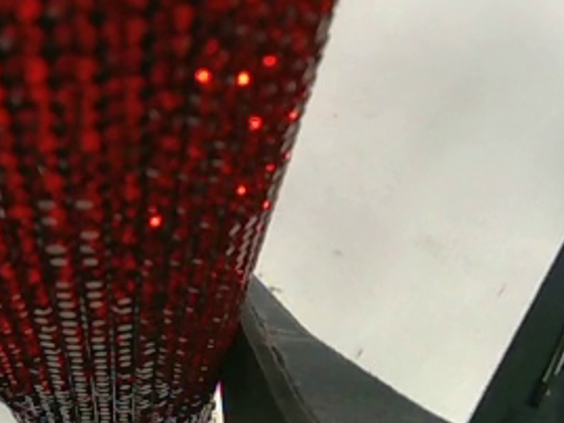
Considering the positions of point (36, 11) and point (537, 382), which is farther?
point (537, 382)

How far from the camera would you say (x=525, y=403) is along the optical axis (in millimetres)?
424

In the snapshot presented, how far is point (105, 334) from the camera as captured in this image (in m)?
0.089

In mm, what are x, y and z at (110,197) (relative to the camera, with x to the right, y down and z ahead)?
(-15, -1, 69)

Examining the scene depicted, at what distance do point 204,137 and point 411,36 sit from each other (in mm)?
530

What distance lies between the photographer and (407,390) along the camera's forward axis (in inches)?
15.83

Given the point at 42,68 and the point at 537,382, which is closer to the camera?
the point at 42,68

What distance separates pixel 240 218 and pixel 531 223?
43.8 centimetres

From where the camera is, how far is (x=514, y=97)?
1.860 feet

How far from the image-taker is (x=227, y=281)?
0.096 m

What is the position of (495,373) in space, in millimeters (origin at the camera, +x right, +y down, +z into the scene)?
(102, 79, 428)

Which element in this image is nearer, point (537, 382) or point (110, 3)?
point (110, 3)

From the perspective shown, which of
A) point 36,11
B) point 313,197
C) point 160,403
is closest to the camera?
point 36,11

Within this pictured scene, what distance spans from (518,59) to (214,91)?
0.563 meters

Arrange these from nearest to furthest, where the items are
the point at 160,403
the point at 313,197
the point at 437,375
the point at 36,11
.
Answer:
the point at 36,11
the point at 160,403
the point at 437,375
the point at 313,197

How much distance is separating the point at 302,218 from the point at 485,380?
0.118 m

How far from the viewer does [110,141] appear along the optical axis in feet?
0.206

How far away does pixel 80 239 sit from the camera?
0.073m

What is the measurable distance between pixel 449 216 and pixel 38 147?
1.423ft

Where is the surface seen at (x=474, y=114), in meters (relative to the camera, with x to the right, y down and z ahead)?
(0.119, -0.062, 0.544)

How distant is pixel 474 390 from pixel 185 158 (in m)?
0.370

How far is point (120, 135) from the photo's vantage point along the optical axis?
6.3cm

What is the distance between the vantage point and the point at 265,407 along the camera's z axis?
3.73 inches
